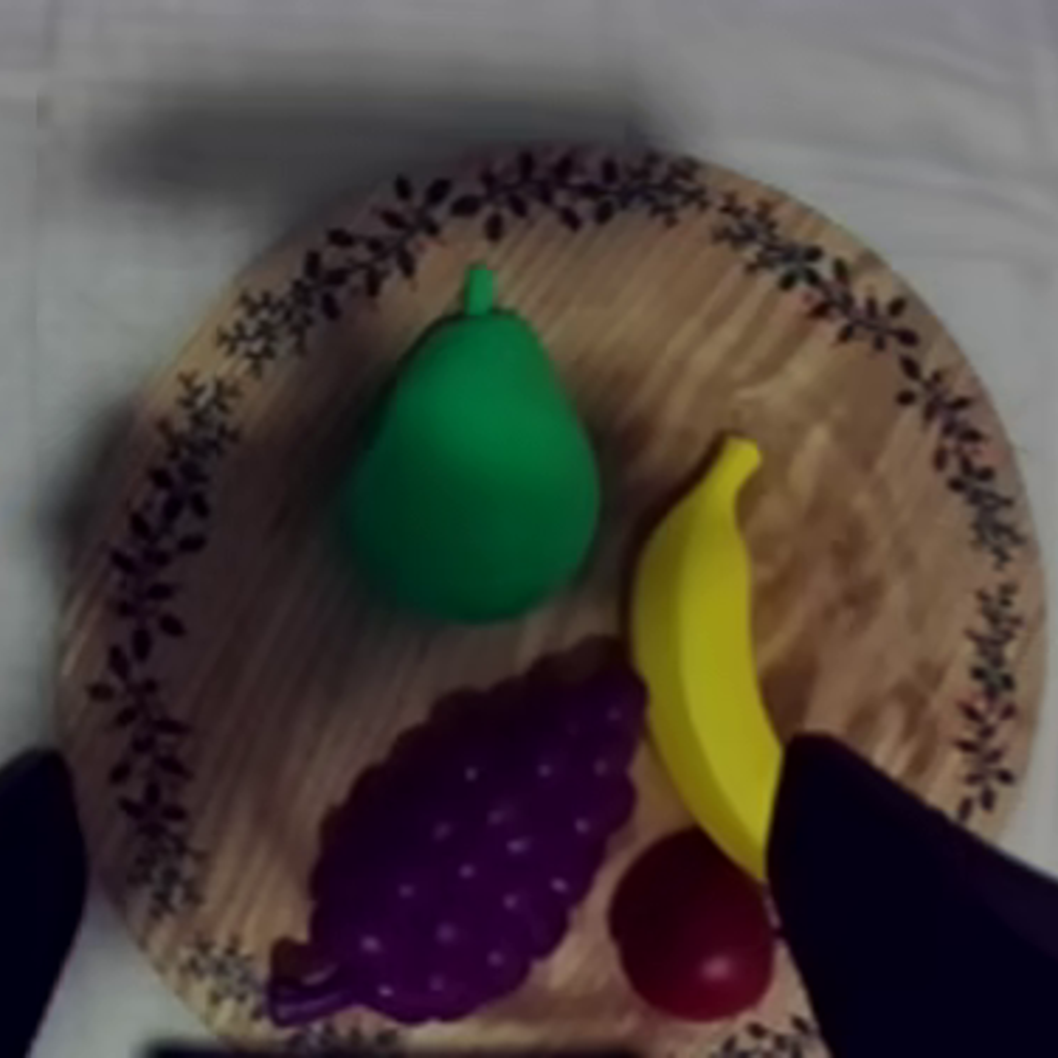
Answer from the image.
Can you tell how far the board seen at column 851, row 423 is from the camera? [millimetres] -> 316mm
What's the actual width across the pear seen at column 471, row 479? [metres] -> 0.057m
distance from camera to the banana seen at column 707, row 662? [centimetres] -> 28.3cm
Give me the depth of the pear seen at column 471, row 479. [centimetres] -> 24.6cm
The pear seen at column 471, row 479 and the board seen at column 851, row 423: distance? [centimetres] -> 13.6cm
